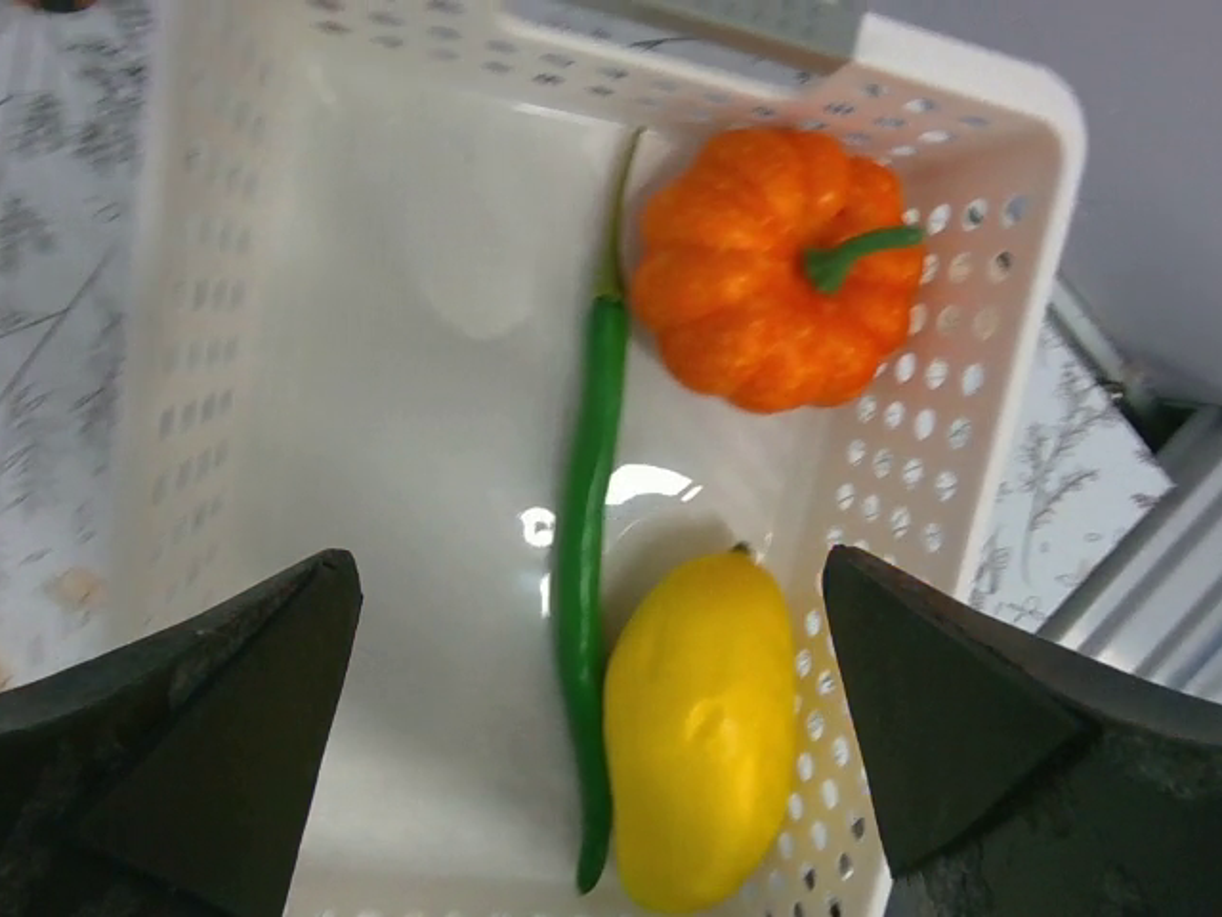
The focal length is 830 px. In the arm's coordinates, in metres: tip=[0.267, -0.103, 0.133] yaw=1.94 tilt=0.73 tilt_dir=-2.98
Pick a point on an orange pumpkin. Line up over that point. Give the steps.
Orange pumpkin: pixel (774, 285)
Spot straight below the gripper: (523, 460)
Offset right in the picture: about 0.062 m
Offset up in the picture: about 0.054 m
Picture right, in the arm's axes = (cos(yaw), sin(yaw)) = (cos(1.94), sin(1.94)) = (-0.361, 0.933)
Picture up, in the arm's axes = (-sin(yaw), cos(yaw)) = (-0.933, -0.361)
Move = offset right * picture right + offset up * picture up = 0.062 * (-0.361, 0.933) + 0.054 * (-0.933, -0.361) = (-0.073, 0.038) m
Target = tip + move = (0.267, -0.103) + (-0.073, 0.038) = (0.194, -0.065) m
Length of the move = sqrt((-0.073)^2 + 0.038^2) = 0.082 m
Already lined up (within 0.02 m)? 0.082 >= 0.02, so no
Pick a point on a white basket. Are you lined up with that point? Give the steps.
White basket: pixel (375, 182)
Spot straight below the gripper: (523, 460)
Offset right in the picture: about -0.044 m
Offset up in the picture: about 0.087 m
Picture right, in the arm's axes = (cos(yaw), sin(yaw)) = (cos(1.94), sin(1.94)) = (-0.361, 0.933)
Picture up, in the arm's axes = (-sin(yaw), cos(yaw)) = (-0.933, -0.361)
Move = offset right * picture right + offset up * picture up = -0.044 * (-0.361, 0.933) + 0.087 * (-0.933, -0.361) = (-0.065, -0.072) m
Target = tip + move = (0.267, -0.103) + (-0.065, -0.072) = (0.202, -0.175) m
Length of the move = sqrt((-0.065)^2 + (-0.072)^2) = 0.097 m
Lined up (within 0.02 m)? 0.097 >= 0.02, so no
